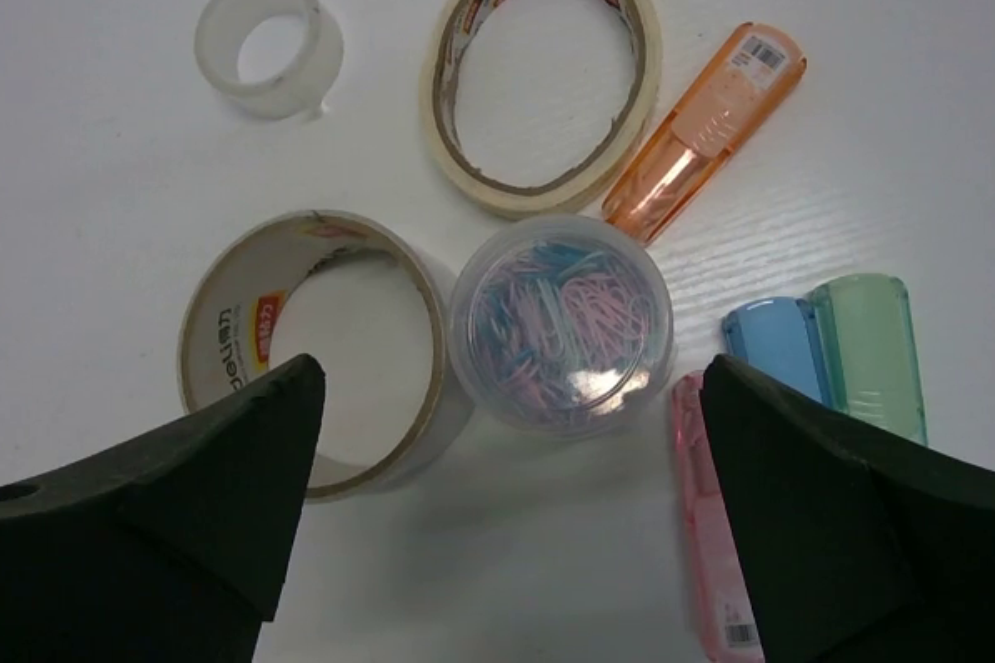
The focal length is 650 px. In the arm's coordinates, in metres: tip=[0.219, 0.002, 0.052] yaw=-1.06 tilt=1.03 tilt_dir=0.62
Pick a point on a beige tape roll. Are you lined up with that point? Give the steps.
Beige tape roll: pixel (544, 70)
Where the gripper would land if it went straight down: (529, 374)
Gap right in the image ≈ 0.001 m
Gap up in the image ≈ 0.107 m
Image right, in the arm's axes = (cos(yaw), sin(yaw)) = (cos(-1.06), sin(-1.06)) = (0.489, -0.872)
Image up, in the arm's axes = (-sin(yaw), cos(yaw)) = (0.872, 0.489)
Move = gap right × image right + gap up × image up = 0.001 × (0.489, -0.872) + 0.107 × (0.872, 0.489) = (0.094, 0.051) m
Goal = tip + move = (0.219, 0.002) + (0.094, 0.051) = (0.313, 0.053) m
Distance to move = √(0.094² + 0.051²) = 0.107 m
Lined up (within 0.02 m)? 0.107 ≥ 0.02, so no
